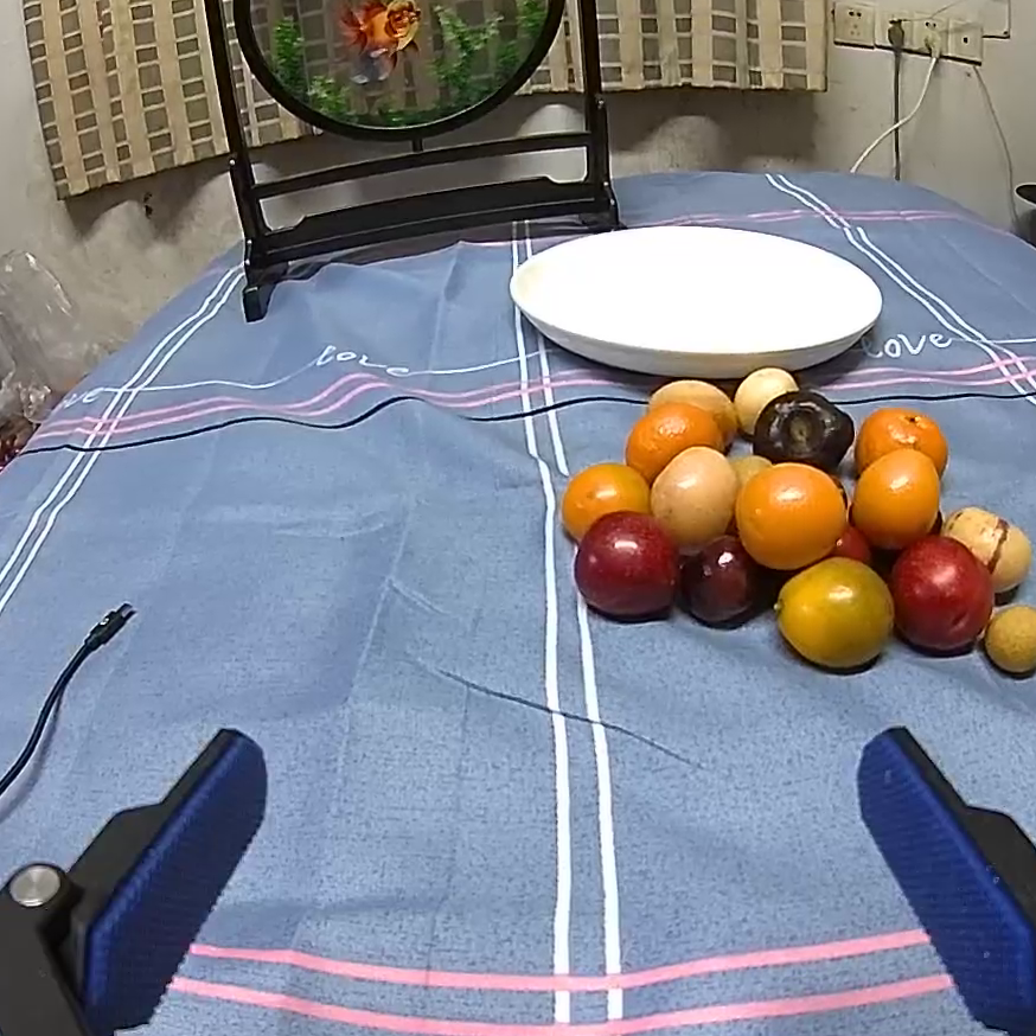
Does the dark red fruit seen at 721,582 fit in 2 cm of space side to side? No
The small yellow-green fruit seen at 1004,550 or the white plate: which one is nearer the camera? The small yellow-green fruit
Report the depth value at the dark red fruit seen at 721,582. 26 cm
